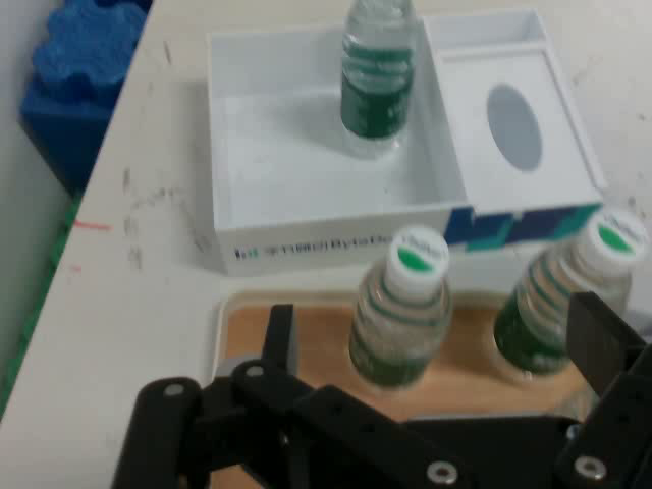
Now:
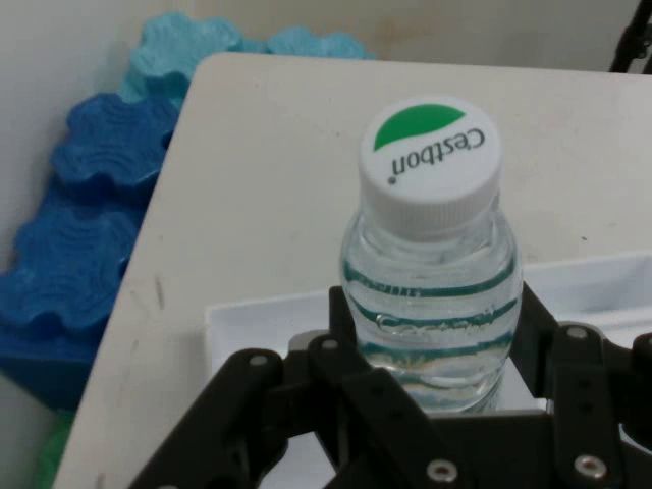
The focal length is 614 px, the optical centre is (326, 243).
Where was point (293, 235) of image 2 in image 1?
[274, 17]
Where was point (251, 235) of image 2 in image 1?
[240, 16]
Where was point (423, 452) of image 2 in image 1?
on the gripper
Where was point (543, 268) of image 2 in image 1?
[458, 16]
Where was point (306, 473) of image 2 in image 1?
[280, 168]
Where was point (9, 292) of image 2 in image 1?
[45, 58]
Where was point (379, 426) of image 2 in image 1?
on the gripper
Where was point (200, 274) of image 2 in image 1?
[199, 42]
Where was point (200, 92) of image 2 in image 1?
out of view
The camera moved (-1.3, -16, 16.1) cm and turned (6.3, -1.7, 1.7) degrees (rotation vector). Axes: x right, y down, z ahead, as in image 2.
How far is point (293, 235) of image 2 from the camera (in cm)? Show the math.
Match in image 1: (274, 17)
Lens distortion: small
With the camera's turn undone = (274, 17) rotated by (-6.3, 1.7, -1.7) degrees = (288, 93)
Parallax in y = 93 - 235 = -142 px
Pixels from centre = 93 - 243 = -150 px
Depth = (focal length * move down - pixels from centre * move ahead) / parallax = (614 * (-16) - (-150) * 16.1) / (-142) = (-9824 - (-2415)) / (-142) = -7409 / (-142) = 52.2 cm
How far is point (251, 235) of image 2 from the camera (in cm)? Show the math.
Match in image 1: (240, 16)
Lens distortion: small
With the camera's turn undone = (240, 16) rotated by (-6.3, 1.7, -1.7) degrees = (256, 93)
Parallax in y = 93 - 235 = -142 px
Pixels from centre = 93 - 243 = -150 px
Depth = (focal length * move down - pixels from centre * move ahead) / parallax = (614 * (-16) - (-150) * 16.1) / (-142) = (-9824 - (-2415)) / (-142) = -7409 / (-142) = 52.2 cm
